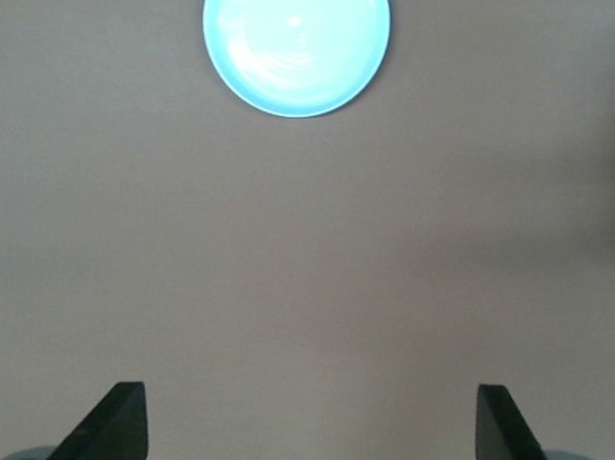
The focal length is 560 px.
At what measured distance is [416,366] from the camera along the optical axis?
633 millimetres

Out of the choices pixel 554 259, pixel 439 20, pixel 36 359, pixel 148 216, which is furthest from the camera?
pixel 36 359

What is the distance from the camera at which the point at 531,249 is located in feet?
1.93

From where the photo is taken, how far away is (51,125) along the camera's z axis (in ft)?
2.04

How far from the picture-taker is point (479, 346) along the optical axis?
0.62 metres

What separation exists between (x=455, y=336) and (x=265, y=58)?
36.3 cm

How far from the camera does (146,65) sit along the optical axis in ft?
1.95

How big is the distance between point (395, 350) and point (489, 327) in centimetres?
10.7

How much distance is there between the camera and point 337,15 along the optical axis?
1.819 feet

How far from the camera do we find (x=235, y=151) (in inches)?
23.76

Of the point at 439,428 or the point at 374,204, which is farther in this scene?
the point at 439,428

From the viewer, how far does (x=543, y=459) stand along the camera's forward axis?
11.5 centimetres

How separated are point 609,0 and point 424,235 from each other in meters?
0.30

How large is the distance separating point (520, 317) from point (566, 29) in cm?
30.7

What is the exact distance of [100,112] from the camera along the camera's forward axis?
612 mm

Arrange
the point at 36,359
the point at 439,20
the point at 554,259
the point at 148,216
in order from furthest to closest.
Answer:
the point at 36,359 > the point at 148,216 > the point at 554,259 > the point at 439,20

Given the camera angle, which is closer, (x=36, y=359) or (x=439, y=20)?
(x=439, y=20)

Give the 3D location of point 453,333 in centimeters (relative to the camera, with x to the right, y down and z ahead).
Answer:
(16.3, 11.5, 61.9)

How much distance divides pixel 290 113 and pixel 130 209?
0.21 metres

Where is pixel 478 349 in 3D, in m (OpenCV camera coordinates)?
(0.191, 0.133, 0.620)

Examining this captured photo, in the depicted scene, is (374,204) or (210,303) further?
(210,303)

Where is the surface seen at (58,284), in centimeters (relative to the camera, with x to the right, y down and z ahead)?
(-28.4, 6.1, 66.3)
